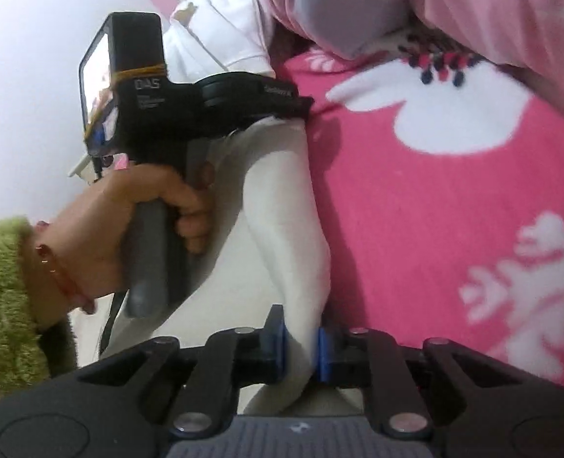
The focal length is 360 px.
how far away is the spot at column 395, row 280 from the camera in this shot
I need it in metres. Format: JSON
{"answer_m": 0.14}
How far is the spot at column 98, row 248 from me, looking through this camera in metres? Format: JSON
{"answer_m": 0.21}
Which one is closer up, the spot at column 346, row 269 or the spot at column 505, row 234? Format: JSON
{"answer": "spot at column 505, row 234"}
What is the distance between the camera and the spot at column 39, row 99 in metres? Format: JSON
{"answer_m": 1.41}
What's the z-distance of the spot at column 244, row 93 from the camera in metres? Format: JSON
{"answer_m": 0.22}
